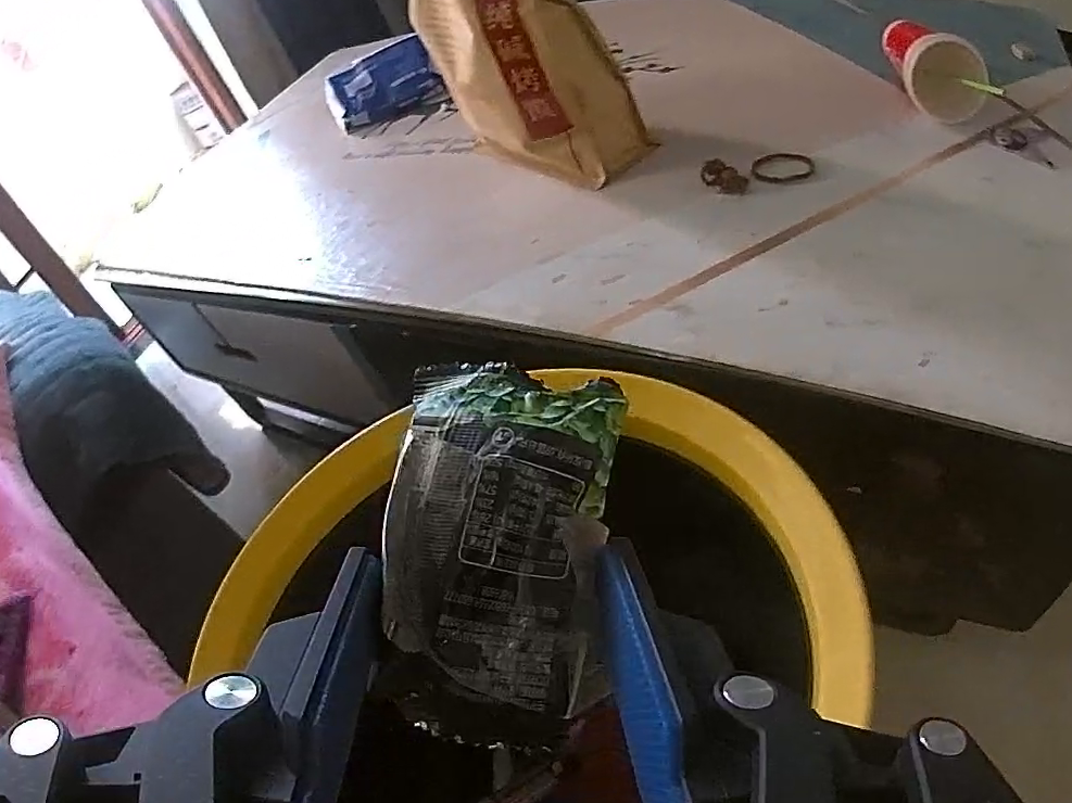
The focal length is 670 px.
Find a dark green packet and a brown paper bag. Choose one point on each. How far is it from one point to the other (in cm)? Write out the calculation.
Dark green packet: at (492, 534), depth ≈ 12.0 cm
Brown paper bag: at (522, 59), depth ≈ 46.6 cm
Offset across the image ≈ 29.4 cm
Depth offset = 46.6 − 12.0 = 34.6 cm
Total distance = √(offset across the image² + depth offset²) = √(29.4² + 34.6²) = 45.4 cm
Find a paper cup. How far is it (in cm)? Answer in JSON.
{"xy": [933, 64], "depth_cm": 40.4}
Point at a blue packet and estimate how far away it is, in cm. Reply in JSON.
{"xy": [390, 84], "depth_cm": 81.9}
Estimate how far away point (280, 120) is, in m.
1.039
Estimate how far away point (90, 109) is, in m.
2.119
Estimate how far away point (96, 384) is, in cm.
70.3
